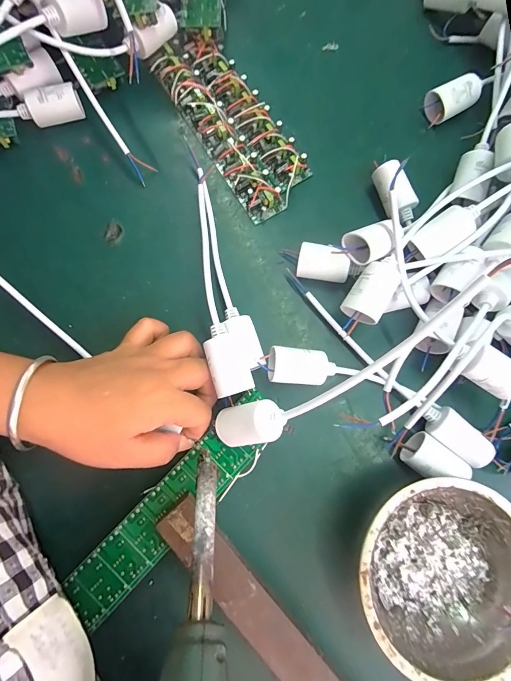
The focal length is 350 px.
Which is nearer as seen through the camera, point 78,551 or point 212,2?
point 78,551

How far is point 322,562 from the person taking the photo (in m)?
0.262

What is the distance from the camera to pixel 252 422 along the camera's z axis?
0.231m

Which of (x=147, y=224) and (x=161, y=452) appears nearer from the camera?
(x=161, y=452)

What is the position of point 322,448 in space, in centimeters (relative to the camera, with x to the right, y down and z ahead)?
(5.5, 9.0, 28.7)

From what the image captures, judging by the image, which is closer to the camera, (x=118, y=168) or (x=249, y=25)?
(x=118, y=168)

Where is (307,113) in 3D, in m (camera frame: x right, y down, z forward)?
(0.052, -0.227, 0.345)

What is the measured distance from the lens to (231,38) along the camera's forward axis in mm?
345

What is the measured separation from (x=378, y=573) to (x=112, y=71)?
1.605 ft

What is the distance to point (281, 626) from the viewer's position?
23.7 centimetres

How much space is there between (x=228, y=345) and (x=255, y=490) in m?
0.120

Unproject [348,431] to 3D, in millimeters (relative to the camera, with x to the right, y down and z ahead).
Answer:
(78, 76, 289)

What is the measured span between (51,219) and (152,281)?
11.6 cm

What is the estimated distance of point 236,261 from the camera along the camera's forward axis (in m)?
0.310

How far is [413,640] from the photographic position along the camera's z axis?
24.1 cm

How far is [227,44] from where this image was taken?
1.114 feet

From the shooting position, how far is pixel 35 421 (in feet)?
0.657

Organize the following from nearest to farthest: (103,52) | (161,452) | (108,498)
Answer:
(161,452), (108,498), (103,52)

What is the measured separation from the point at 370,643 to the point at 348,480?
0.115 m

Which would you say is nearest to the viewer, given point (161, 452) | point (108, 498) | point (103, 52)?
point (161, 452)

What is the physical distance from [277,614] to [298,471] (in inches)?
3.72

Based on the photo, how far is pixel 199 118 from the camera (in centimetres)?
32.5

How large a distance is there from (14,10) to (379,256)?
339mm
